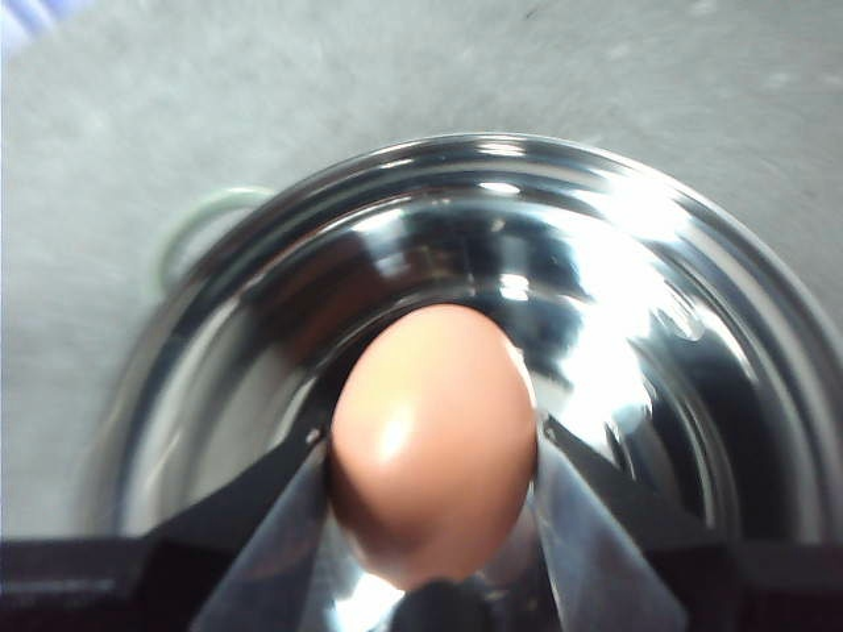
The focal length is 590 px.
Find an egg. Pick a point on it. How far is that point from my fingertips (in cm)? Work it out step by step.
Where the fingertips would meet: at (431, 428), depth ~ 13.4 cm
Egg: at (431, 457), depth ~ 10.3 cm
Ahead = object depth - fingertip depth = 10.3 - 13.4 = -3.1 cm
Right of the fingertips ~ 0.0 cm
Down from the fingertips ~ -0.1 cm
Total distance = sqrt(ahead**2 + right**2 + down**2) = sqrt((-3.1)**2 + 0.0**2 + (-0.1)**2) = 3.1 cm
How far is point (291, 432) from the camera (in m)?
0.251
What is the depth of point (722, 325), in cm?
17.9
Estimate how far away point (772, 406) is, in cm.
17.0
